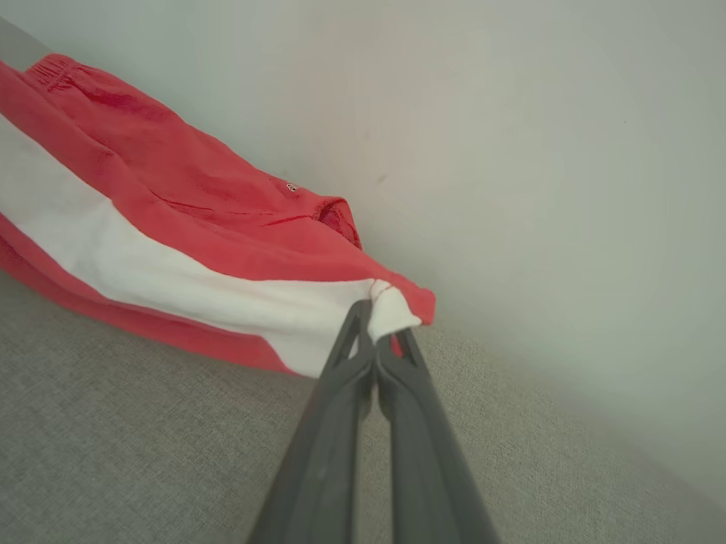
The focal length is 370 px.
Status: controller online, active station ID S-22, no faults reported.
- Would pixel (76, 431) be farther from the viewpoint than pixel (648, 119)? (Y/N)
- N
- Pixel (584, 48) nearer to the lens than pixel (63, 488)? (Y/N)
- N
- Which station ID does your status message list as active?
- The active station ID is S-22.
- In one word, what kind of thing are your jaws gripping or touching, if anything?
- Fabric
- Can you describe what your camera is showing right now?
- Dark gripper jaws are pinching the edge of a red and white piece of fabric that lies on a grey textured surface beside a pale wall.
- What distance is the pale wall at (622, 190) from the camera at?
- 0.310 metres
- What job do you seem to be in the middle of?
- Handling or folding a garment
